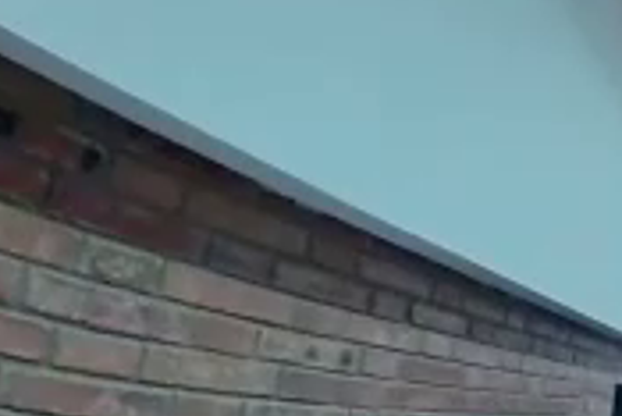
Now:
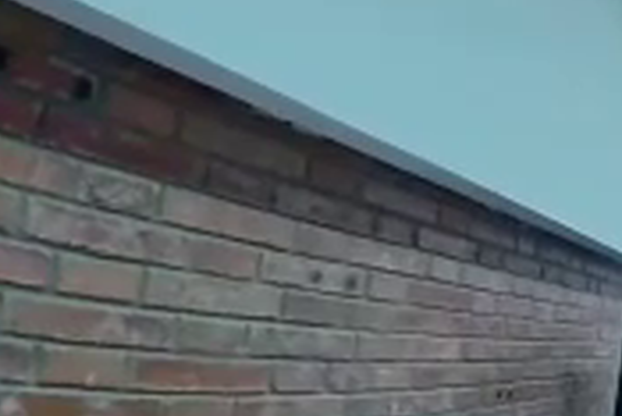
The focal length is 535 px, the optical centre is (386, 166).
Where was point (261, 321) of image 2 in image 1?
[256, 399]
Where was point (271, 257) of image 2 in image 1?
[269, 334]
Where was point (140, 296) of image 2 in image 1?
[137, 372]
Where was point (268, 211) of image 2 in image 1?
[268, 288]
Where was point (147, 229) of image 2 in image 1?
[147, 304]
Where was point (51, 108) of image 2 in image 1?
[58, 178]
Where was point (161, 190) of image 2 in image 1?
[163, 264]
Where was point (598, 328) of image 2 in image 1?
[585, 401]
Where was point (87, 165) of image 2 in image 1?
[90, 237]
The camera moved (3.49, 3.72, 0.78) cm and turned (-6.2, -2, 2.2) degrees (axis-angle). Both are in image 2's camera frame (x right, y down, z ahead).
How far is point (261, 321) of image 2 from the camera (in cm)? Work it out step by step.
Same point in image 1: (256, 399)
Lens distortion: too large to triangulate
Depth by eye ≈ 82.8 cm
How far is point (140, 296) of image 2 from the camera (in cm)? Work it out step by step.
Same point in image 1: (137, 372)
Lens distortion: too large to triangulate
Depth by eye ≈ 68.4 cm
